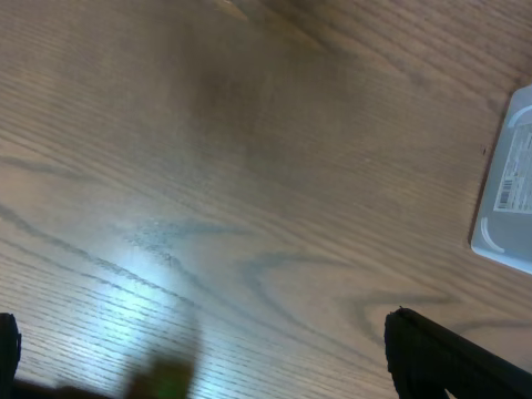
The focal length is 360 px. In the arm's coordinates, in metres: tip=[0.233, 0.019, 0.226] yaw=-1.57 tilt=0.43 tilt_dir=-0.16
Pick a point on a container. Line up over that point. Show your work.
Container: at (520, 221)
Going straight down, the gripper lands at: (194, 227)
Gap right in the image ~ 0.257 m
Gap up in the image ~ 0.013 m
Image right, in the arm's axes = (cos(yaw), sin(yaw)) = (cos(-1.57), sin(-1.57)) = (0.001, -1.000)
Image up, in the arm's axes = (-sin(yaw), cos(yaw)) = (1.000, 0.001)
Move = gap right * image right + gap up * image up = 0.257 * (0.001, -1.000) + 0.013 * (1.000, 0.001) = (0.013, -0.257) m
Goal = tip + move = (0.233, 0.019) + (0.013, -0.257) = (0.246, -0.238) m
Distance to move = sqrt(0.013**2 + (-0.257)**2) = 0.257 m
Already lined up (within 0.02 m)? 0.257 >= 0.02, so no
